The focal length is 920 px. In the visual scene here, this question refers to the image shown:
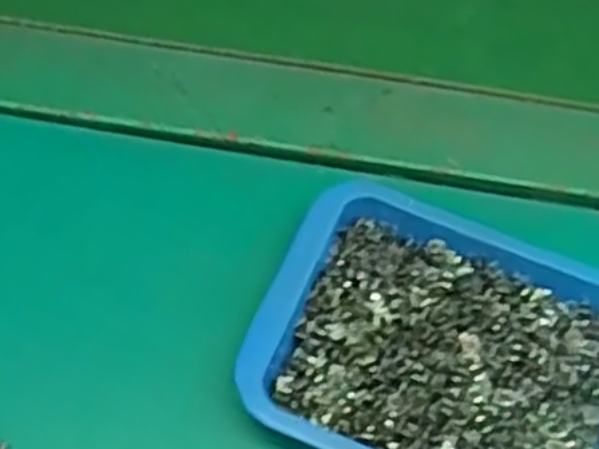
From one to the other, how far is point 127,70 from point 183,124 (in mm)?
39

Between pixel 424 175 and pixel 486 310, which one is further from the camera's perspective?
pixel 424 175

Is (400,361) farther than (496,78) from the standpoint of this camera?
No

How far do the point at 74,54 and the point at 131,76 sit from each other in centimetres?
2.9

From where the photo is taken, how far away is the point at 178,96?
433 millimetres

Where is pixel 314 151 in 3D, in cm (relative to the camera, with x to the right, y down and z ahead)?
(0.7, -3.3, 42.5)

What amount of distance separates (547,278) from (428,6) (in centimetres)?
17.6

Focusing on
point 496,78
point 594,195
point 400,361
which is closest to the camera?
point 400,361

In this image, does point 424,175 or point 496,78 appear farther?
point 496,78

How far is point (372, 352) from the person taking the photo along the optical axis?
363mm

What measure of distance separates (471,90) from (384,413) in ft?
0.599

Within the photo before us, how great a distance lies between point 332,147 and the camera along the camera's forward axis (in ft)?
1.401

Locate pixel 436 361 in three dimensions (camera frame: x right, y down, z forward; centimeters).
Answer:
(5.3, 5.4, 36.1)

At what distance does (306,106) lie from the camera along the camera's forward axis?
1.423 feet

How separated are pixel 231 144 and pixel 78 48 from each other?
88 millimetres

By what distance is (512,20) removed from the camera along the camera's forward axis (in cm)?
49.8

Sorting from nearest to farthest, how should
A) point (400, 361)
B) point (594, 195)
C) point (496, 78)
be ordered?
point (400, 361) < point (594, 195) < point (496, 78)

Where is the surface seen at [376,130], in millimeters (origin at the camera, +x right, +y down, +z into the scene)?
(36, -44, 437)

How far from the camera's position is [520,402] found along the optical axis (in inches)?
14.11

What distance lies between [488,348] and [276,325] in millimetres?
85

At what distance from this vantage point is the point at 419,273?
38.4cm

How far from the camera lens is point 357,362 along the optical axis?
36.2 centimetres

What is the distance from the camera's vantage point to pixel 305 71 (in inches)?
17.45
